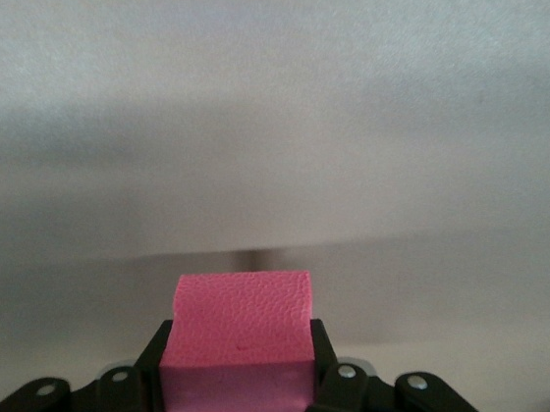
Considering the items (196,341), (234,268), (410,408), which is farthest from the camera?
(234,268)

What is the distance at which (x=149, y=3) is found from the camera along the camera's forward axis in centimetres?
17.4

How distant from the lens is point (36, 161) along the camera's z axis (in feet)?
0.647

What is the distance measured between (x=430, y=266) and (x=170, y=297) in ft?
0.499

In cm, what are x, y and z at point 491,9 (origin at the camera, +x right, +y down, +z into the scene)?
(10.2, -9.3, 17.8)

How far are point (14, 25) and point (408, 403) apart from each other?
22.5 cm

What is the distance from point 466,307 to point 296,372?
0.148 meters

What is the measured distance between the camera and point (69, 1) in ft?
0.569

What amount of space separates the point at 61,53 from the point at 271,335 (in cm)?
16.5

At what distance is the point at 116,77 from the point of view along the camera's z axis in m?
0.185

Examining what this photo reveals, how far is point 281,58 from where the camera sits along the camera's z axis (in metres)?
0.183

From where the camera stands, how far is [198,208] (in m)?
0.207

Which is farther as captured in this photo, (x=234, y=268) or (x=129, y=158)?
(x=234, y=268)

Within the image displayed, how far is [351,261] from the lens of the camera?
21.8 centimetres

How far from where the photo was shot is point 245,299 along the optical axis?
0.522 ft

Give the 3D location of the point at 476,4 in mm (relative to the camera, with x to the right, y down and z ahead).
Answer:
(95, -95, 177)

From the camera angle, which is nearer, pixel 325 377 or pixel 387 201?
pixel 325 377

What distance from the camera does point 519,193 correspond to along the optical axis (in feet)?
0.678

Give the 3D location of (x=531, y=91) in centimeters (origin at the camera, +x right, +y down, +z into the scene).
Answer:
(12.9, -5.8, 19.0)

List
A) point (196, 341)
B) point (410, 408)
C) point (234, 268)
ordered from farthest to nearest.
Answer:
point (234, 268)
point (196, 341)
point (410, 408)

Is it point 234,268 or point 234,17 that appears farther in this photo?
point 234,268

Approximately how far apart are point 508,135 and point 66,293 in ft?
0.857

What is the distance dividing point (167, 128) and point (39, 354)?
0.551 ft
